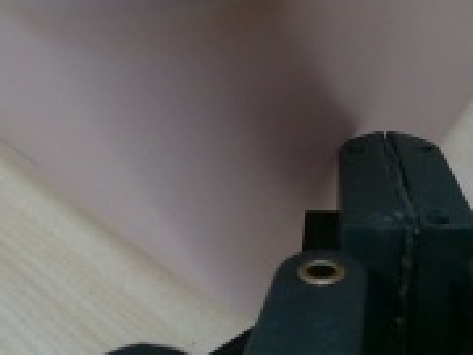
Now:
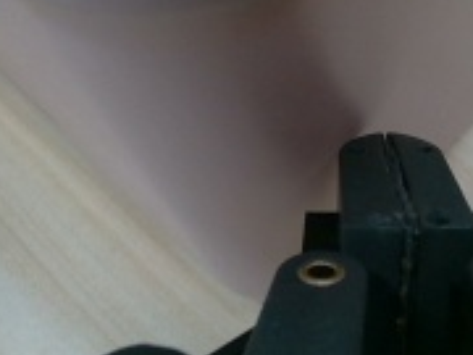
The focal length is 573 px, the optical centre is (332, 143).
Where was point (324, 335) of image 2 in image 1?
on the gripper
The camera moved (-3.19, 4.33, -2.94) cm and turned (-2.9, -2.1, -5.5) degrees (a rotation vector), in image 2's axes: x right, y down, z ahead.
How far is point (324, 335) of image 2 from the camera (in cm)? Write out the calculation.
Same point in image 1: it moves with the camera, so can't triangulate
Estimated depth ≈ 6.2 cm
